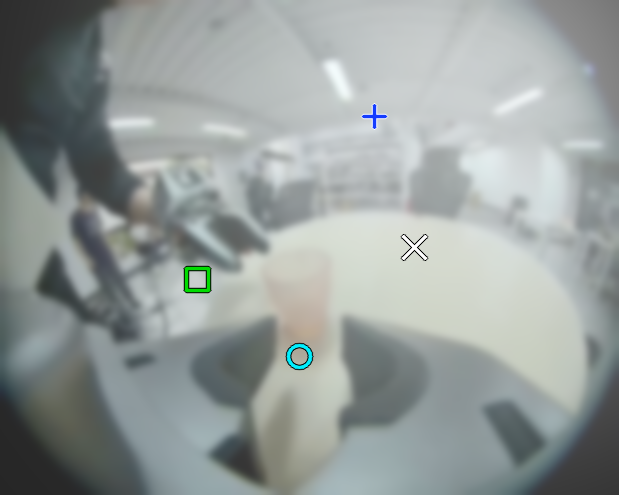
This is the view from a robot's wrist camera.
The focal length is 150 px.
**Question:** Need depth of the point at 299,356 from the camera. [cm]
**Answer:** Roughly 15.0 cm.

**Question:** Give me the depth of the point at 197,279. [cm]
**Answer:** 207.1 cm from the camera.

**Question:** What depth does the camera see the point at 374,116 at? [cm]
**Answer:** Looks like 291.0 cm.

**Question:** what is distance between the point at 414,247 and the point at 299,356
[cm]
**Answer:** Estimated: 41.6 cm.

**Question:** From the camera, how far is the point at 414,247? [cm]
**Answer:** Maybe 37.6 cm.

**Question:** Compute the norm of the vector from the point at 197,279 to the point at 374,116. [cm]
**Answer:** 539.4 cm

